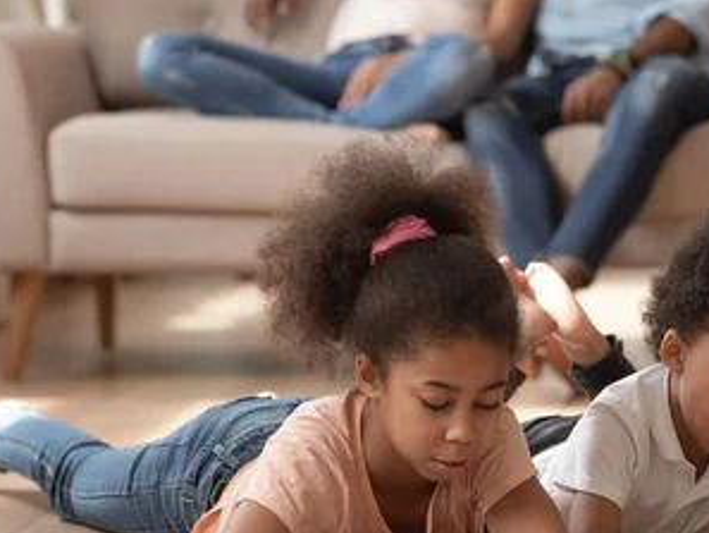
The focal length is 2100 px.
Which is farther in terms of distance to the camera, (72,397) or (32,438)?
(72,397)

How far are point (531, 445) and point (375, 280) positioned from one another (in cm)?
65

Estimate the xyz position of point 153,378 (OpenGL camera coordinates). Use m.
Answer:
(-0.35, -0.20, -3.77)

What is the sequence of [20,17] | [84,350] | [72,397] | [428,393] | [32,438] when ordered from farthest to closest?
[20,17]
[84,350]
[72,397]
[32,438]
[428,393]

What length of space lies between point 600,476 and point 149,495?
54cm

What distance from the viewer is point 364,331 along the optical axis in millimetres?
1907

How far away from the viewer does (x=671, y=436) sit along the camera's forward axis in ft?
6.86

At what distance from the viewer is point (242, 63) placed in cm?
396

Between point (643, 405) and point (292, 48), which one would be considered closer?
point (643, 405)

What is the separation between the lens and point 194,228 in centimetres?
378

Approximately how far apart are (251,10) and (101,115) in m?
0.51

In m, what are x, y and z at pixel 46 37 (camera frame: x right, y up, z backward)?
(-0.58, 0.43, -4.03)

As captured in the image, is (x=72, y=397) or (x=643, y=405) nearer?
(x=643, y=405)

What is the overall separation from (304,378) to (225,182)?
375 millimetres

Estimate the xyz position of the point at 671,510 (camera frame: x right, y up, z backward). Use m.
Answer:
(0.32, -0.25, -2.13)

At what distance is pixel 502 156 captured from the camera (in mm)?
3658

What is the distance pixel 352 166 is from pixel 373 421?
0.24 metres

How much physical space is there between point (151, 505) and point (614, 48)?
1.88 m

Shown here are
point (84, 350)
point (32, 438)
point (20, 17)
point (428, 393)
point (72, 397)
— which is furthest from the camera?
point (20, 17)

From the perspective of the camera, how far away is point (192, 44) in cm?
393

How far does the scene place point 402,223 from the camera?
1.95 m

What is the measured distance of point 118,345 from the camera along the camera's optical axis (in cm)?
432

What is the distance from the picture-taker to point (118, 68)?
4.24 metres
